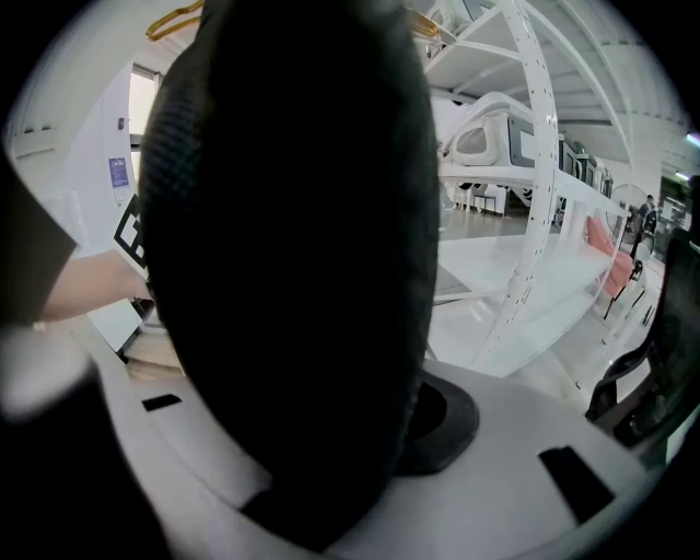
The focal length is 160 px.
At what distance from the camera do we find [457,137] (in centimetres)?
38.8

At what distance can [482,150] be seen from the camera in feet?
1.072

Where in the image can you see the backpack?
(296, 253)

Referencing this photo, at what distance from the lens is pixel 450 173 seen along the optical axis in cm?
44.5

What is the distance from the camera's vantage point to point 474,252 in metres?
0.725

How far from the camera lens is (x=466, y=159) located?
1.281 ft

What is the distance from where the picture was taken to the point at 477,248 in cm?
75.1

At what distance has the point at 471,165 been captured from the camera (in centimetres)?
38.0
